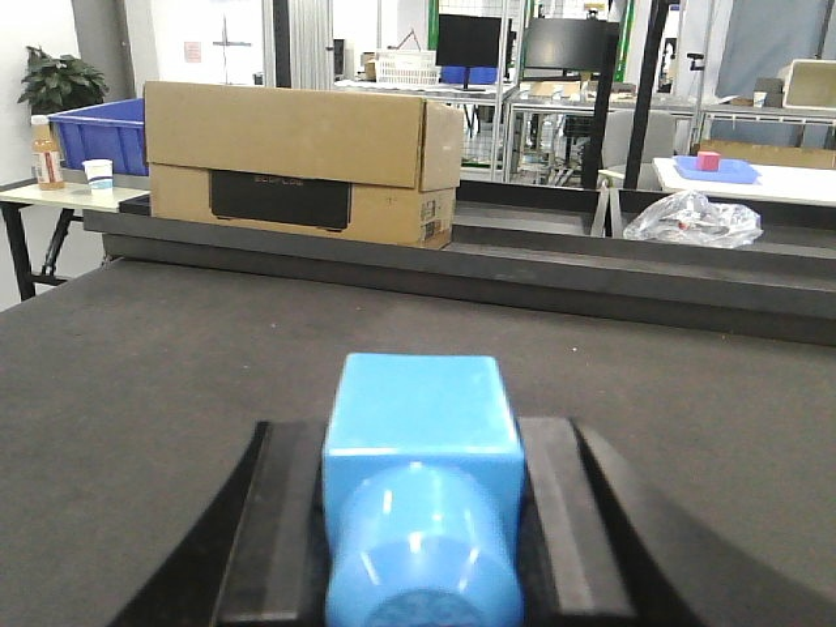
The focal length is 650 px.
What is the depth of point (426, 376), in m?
0.115
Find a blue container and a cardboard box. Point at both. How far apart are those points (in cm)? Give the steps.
Blue container: at (99, 131), depth ≈ 171.4 cm
Cardboard box: at (329, 163), depth ≈ 97.2 cm
Difference across the image ≈ 73.7 cm
Depth difference = 171.4 − 97.2 = 74.2 cm
Distance = √(difference across the image² + depth difference²) = √(73.7² + 74.2²) = 104.6 cm
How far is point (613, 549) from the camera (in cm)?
8.4
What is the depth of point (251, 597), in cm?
7.6
